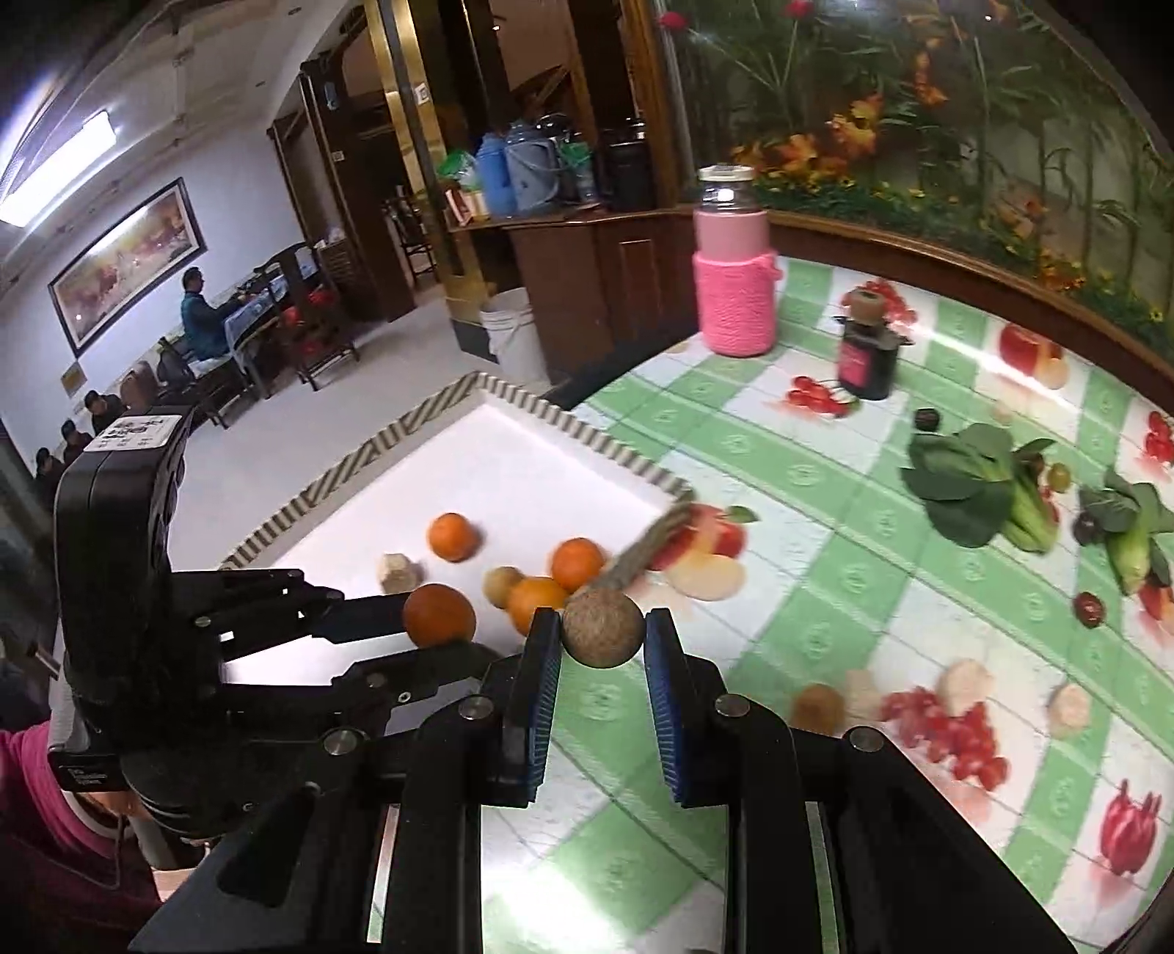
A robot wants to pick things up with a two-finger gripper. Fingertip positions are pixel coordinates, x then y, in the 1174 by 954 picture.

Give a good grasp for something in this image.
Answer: [[455, 583], [456, 510]]

